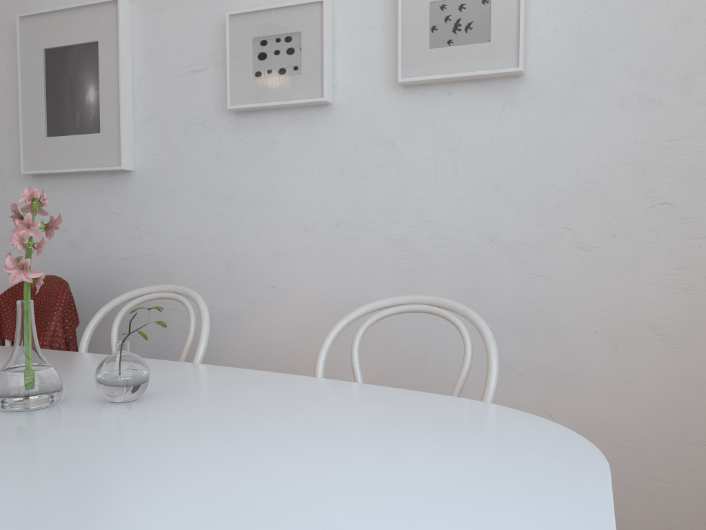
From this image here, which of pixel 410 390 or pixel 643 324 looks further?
pixel 643 324

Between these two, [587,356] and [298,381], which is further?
[587,356]

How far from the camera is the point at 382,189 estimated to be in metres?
1.65

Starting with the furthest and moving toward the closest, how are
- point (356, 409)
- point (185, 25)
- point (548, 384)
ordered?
point (185, 25)
point (548, 384)
point (356, 409)

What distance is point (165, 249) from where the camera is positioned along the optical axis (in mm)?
1916

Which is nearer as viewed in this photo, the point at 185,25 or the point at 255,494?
the point at 255,494

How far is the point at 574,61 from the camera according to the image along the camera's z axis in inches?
57.5

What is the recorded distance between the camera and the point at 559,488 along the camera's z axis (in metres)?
0.65

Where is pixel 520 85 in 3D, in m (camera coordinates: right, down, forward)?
(0.41, -0.47, 1.51)

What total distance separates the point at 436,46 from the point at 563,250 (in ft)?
1.97

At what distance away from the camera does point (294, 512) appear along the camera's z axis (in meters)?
0.59

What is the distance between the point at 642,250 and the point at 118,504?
1.26 meters

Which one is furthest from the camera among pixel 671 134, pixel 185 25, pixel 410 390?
pixel 185 25

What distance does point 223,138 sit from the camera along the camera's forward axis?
1.82 m

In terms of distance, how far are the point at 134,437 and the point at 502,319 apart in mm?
1005

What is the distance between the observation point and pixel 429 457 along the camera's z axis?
2.44 feet

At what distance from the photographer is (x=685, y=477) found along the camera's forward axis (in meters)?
1.42

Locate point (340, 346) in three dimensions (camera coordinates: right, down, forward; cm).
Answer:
(-4, 20, 172)

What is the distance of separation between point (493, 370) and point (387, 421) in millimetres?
305

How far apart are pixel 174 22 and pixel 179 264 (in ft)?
2.42

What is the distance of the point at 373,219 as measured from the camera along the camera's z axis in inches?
65.5

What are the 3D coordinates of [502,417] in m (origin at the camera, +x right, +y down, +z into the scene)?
(0.22, 0.21, 0.91)

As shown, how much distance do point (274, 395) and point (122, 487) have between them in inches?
16.0
